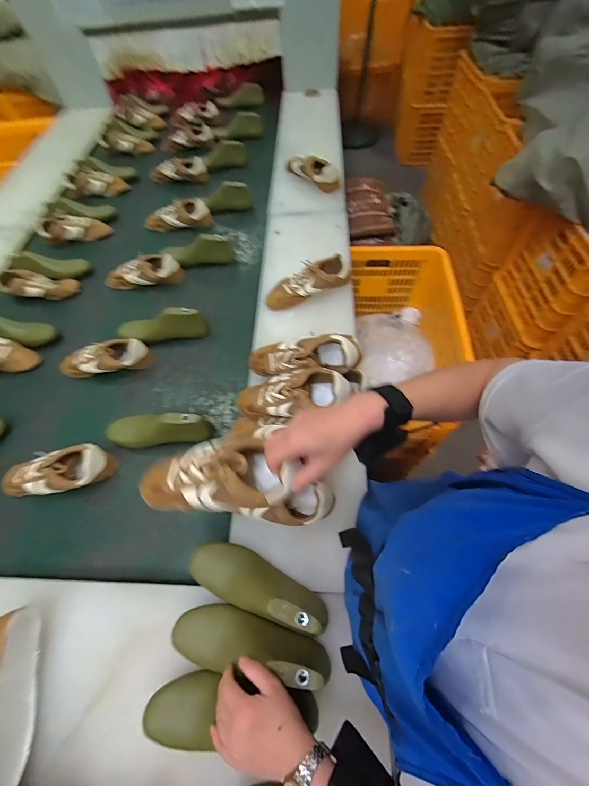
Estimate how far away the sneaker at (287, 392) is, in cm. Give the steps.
Edge pixels: (239, 411), (346, 379)
Actual size parallel to the image plane ~ 20.8 cm
Apparent size = sqrt((346 - 239)**2 + (411 - 379)**2) = 112 px
Focal length ~ 310 px
Depth = focal length * actual size / apparent size = 310 * 20.8 / 112 = 57.6 cm
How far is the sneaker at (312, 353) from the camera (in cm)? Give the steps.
Edge pixels: (249, 357), (361, 352)
Actual size parallel to the image plane ~ 22.5 cm
Apparent size = sqrt((361 - 249)**2 + (357 - 352)**2) = 112 px
Depth = focal length * actual size / apparent size = 310 * 22.5 / 112 = 62.3 cm
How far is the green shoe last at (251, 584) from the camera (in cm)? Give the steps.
Edge pixels: (196, 549), (323, 633)
Actual size parallel to the image plane ~ 22.5 cm
Apparent size = sqrt((323 - 196)**2 + (633 - 549)**2) = 152 px
Depth = focal length * actual size / apparent size = 310 * 22.5 / 152 = 45.9 cm
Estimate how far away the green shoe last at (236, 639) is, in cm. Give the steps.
Edge pixels: (172, 629), (331, 669)
Actual size parallel to the image plane ~ 23.1 cm
Apparent size = sqrt((331 - 172)**2 + (669 - 629)**2) = 164 px
Depth = focal length * actual size / apparent size = 310 * 23.1 / 164 = 43.7 cm
